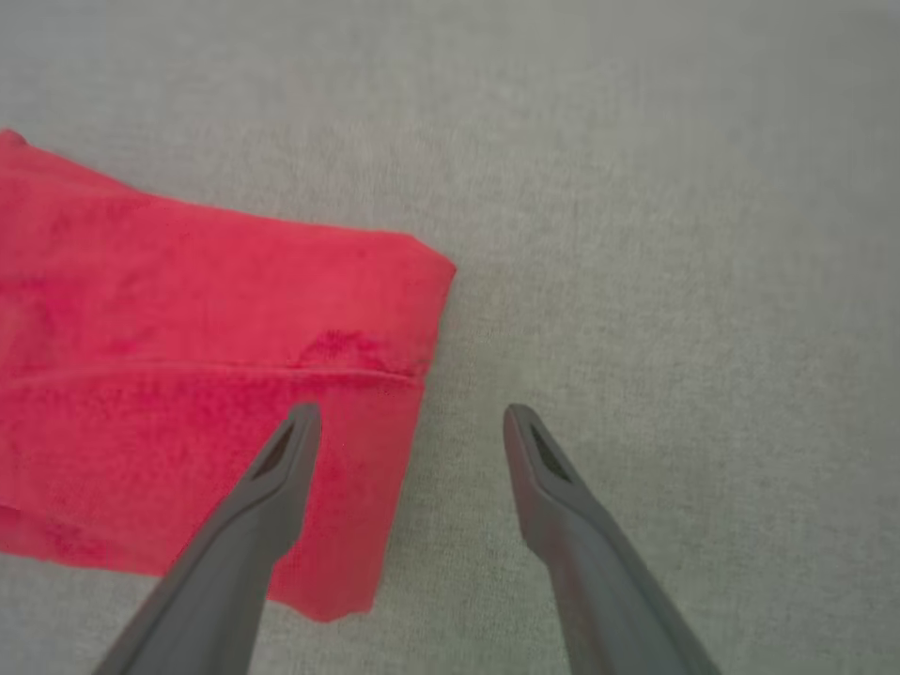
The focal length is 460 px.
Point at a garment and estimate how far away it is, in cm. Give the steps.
Location: (100, 326)
Edges: (105, 567), (165, 198)
Span in the image = sqrt((165 - 105)^2 + (567 - 198)^2) = 374 px
Real span: about 13.4 cm
Distance from the camera = focal length * real span / span in the image = 460 * 13.4 / 374 = 16.5 cm
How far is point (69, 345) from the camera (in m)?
0.157
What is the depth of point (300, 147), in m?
0.215
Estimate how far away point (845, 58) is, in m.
0.256
